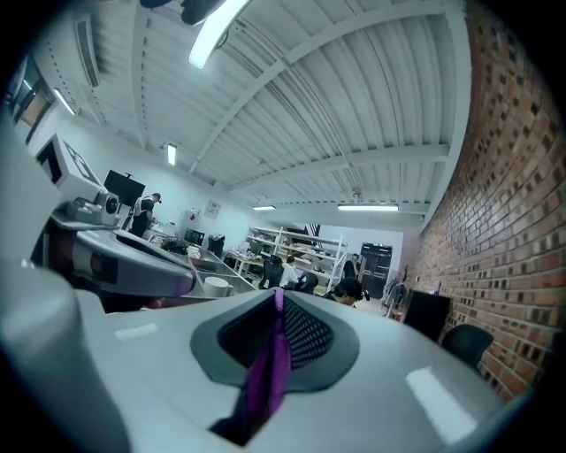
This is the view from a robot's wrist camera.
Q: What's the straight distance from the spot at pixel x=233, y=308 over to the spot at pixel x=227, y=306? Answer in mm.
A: 3 mm
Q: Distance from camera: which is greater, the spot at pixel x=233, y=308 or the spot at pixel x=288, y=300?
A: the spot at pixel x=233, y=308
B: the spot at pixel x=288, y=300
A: B
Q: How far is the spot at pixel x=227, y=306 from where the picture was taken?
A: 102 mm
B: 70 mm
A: B
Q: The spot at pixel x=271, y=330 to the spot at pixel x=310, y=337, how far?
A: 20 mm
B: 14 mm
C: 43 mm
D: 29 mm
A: C
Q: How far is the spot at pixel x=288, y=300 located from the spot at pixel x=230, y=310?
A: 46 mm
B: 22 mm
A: A
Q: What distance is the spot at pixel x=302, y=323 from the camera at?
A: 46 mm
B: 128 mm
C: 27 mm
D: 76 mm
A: D
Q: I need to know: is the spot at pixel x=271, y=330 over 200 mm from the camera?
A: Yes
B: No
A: B
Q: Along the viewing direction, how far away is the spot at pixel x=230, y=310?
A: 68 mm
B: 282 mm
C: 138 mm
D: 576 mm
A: A
